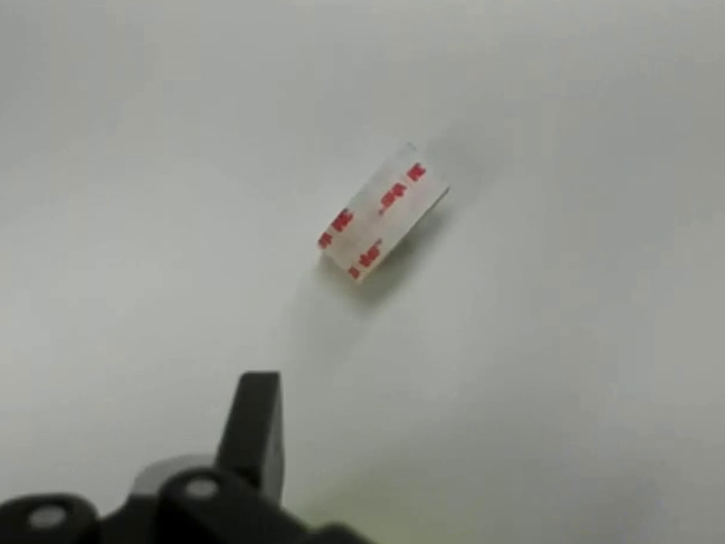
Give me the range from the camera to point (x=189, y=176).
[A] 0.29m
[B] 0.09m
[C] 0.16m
A
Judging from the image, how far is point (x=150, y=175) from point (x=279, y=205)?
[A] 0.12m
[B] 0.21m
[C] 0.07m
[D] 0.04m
D
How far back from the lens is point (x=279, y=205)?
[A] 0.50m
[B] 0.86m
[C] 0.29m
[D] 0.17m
C
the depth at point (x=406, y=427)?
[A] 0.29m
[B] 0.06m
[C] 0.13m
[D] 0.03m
A
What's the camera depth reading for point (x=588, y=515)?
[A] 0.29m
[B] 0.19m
A
